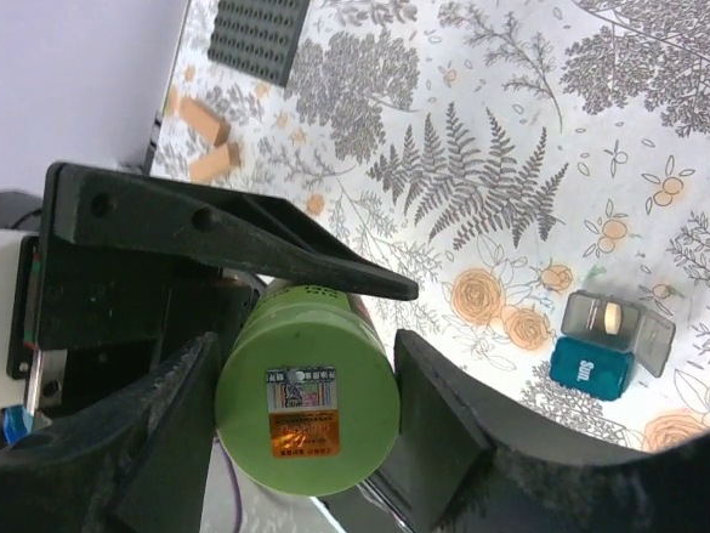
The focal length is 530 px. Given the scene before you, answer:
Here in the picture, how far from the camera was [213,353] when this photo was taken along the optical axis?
0.414 feet

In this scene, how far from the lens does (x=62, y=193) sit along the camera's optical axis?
14.9 cm

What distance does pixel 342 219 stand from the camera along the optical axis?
456 mm

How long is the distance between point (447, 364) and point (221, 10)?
0.544 m

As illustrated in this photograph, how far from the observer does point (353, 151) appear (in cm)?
44.7

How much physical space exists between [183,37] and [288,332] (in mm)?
589

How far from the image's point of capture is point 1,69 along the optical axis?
1.848ft

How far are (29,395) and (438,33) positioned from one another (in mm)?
353

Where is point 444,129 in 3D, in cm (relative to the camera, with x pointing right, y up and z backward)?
(6.4, 10.0, -39.1)

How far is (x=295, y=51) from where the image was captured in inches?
19.17

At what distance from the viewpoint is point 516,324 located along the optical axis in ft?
1.189

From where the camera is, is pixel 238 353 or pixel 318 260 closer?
pixel 238 353

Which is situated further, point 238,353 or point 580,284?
point 580,284

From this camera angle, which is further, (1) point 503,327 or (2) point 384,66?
(2) point 384,66

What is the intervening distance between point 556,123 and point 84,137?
58.6 centimetres

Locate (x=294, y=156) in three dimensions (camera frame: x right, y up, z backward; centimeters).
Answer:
(-5.8, 10.3, -49.2)

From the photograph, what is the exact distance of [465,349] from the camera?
1.269 feet
